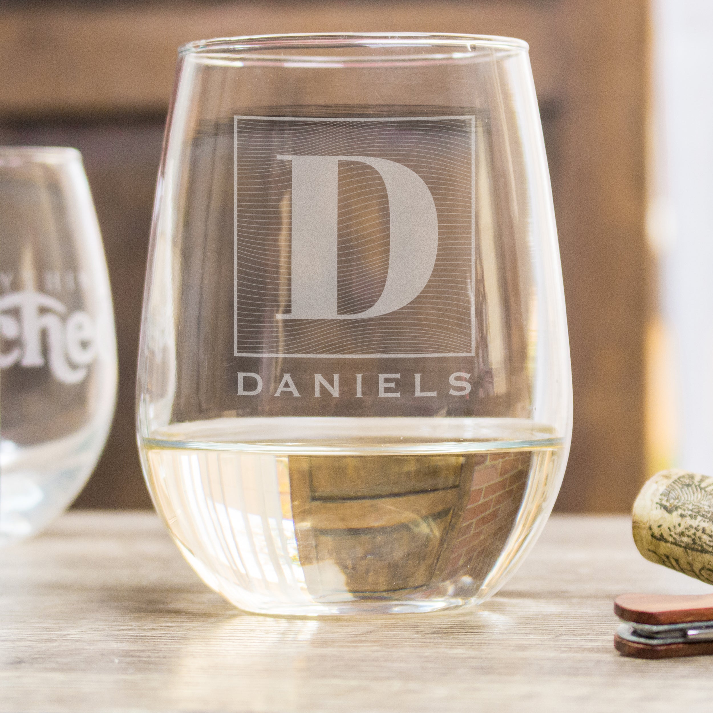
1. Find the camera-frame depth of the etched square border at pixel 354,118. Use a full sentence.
In this image, the depth of the etched square border at pixel 354,118 is roughly 12.7 inches.
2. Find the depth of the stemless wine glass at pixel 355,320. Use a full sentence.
In this image, the depth of the stemless wine glass at pixel 355,320 is roughly 12.6 inches.
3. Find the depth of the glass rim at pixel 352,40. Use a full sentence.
In this image, the depth of the glass rim at pixel 352,40 is roughly 12.6 inches.
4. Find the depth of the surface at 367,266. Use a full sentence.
In this image, the depth of the surface at 367,266 is roughly 12.6 inches.
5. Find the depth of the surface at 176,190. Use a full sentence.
In this image, the depth of the surface at 176,190 is roughly 13.2 inches.
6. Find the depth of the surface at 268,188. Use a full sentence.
In this image, the depth of the surface at 268,188 is roughly 12.7 inches.
